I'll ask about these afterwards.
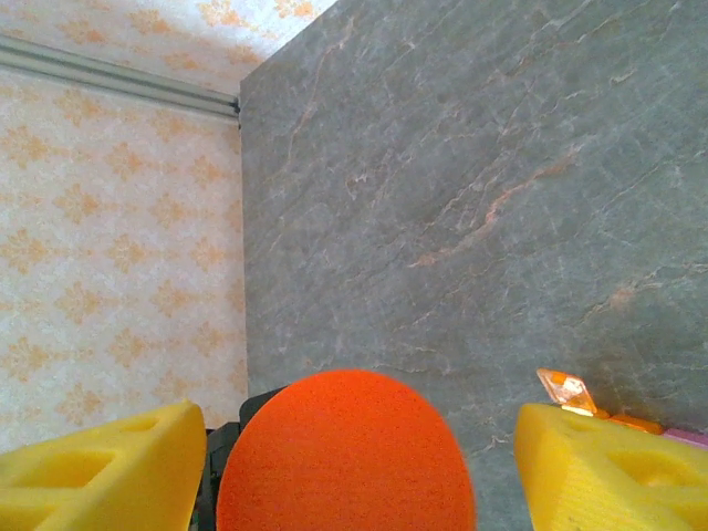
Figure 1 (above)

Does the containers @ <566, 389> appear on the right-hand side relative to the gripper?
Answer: Yes.
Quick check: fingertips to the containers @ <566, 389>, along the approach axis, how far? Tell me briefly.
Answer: Looks like 13.3 centimeters.
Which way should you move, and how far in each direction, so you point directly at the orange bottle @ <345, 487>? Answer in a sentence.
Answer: Shift it 0.3 centimeters left and 0.1 centimeters down.
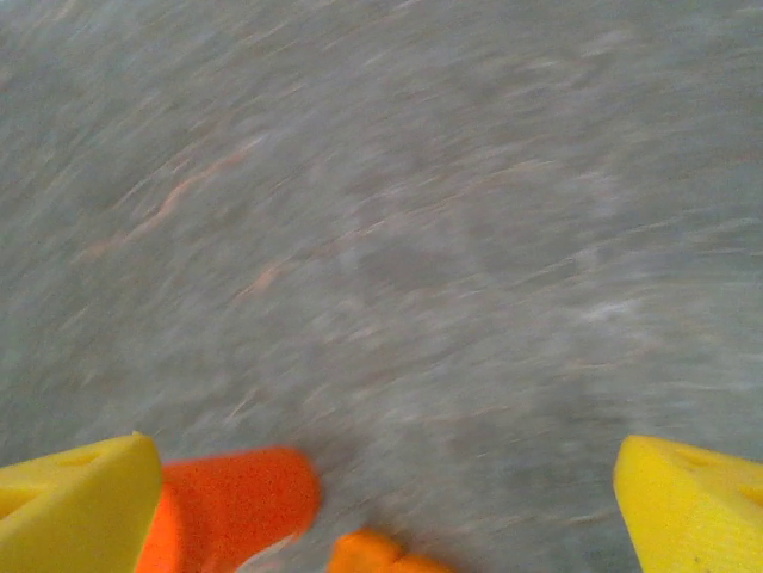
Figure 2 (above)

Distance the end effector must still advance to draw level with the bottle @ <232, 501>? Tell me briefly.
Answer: About 6.7 centimeters, forward only.
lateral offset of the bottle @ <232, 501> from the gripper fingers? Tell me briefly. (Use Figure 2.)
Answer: 6.5 centimeters left.
